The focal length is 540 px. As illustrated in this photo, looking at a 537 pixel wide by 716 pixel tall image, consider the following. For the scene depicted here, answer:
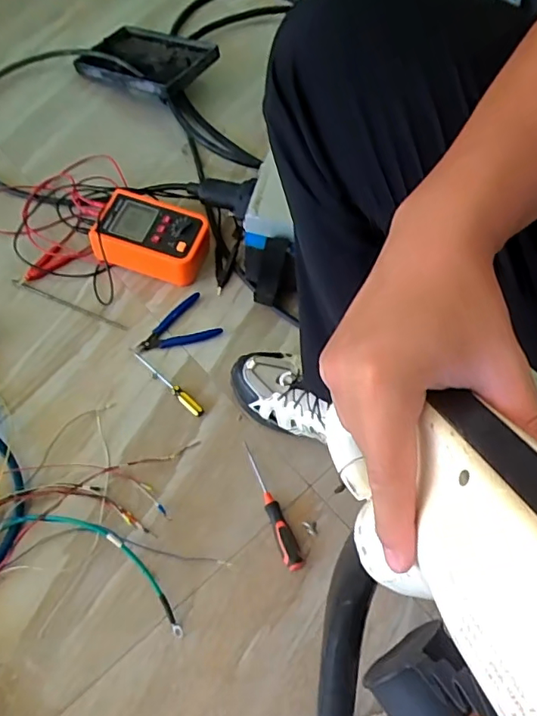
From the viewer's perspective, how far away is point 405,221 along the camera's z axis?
27.0 cm

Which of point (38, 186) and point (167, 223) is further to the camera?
point (38, 186)

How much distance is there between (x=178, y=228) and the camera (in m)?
0.797

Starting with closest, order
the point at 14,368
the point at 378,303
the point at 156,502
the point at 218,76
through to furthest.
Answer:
the point at 378,303 < the point at 156,502 < the point at 14,368 < the point at 218,76

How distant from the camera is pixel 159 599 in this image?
0.619 m

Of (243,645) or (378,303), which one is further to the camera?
(243,645)

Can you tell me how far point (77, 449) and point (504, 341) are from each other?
607 millimetres

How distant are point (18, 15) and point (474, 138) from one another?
1.101m

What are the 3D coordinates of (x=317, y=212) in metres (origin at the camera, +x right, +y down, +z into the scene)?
(0.036, -0.107, 0.395)

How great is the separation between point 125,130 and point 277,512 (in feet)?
2.427

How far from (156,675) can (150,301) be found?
500 mm

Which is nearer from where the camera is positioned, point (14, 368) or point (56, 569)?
point (56, 569)

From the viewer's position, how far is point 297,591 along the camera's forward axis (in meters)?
0.633

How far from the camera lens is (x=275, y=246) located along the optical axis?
0.720 meters

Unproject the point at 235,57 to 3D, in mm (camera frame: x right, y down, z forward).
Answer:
(-66, -602, 1077)

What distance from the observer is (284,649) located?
61.0 centimetres

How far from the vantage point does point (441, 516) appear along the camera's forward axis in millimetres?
205

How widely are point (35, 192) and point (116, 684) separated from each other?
75.3cm

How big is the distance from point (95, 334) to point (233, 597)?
1.367 ft

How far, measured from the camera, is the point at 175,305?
816 millimetres

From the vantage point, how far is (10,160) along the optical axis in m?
0.934

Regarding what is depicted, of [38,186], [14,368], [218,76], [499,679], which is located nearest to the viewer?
[499,679]

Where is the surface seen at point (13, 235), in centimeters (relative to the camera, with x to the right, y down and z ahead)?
(-41.5, -20.0, 87.1)
